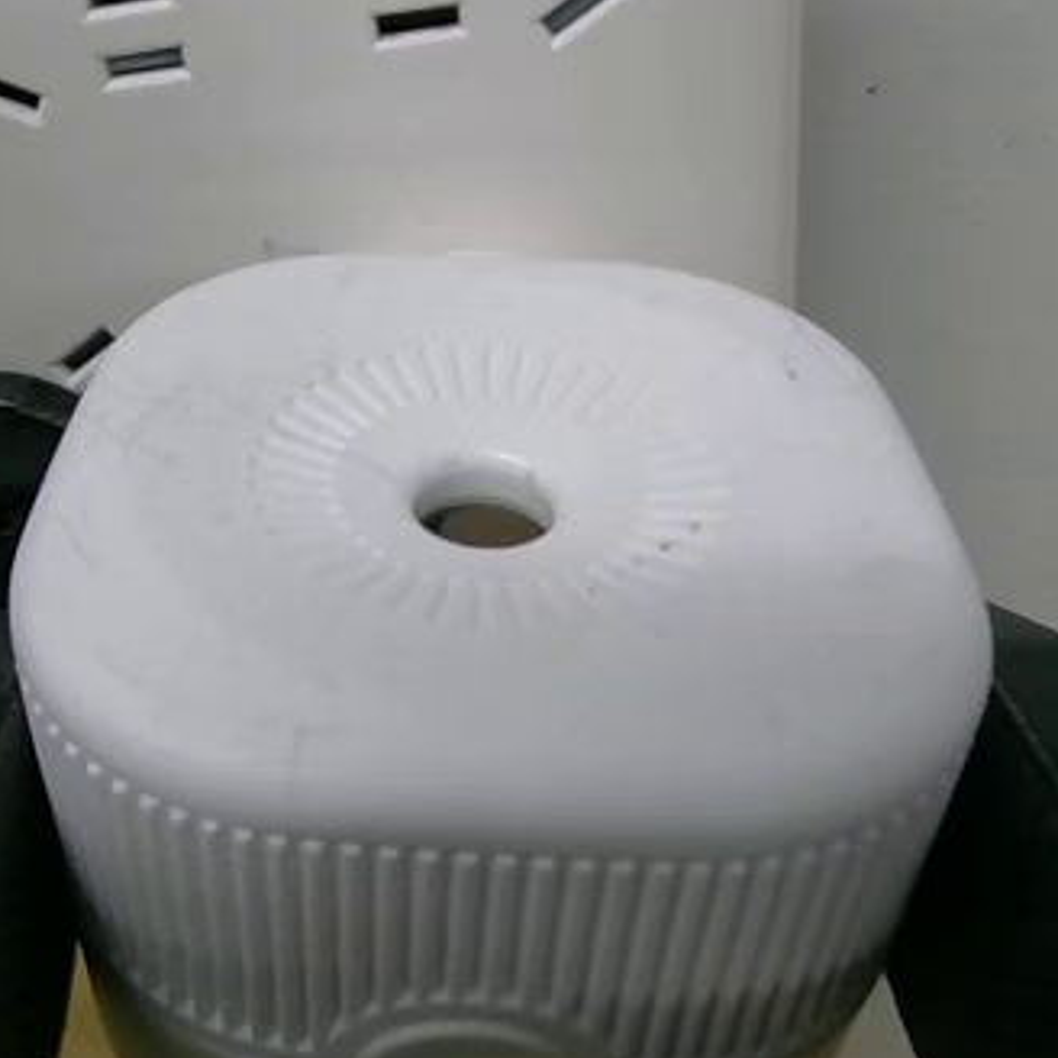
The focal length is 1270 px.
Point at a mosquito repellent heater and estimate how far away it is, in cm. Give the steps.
Pixel: (508, 630)
Edges: (33, 732), (972, 732)
Span in pixels = 972 - 33 = 939 px
Real span ~ 5.1 cm
Depth = focal length * real span / span in pixels = 1270 * 5.1 / 939 = 6.9 cm
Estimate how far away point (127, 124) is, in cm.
11.5
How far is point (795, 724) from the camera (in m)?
0.064
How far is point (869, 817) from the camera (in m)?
0.064
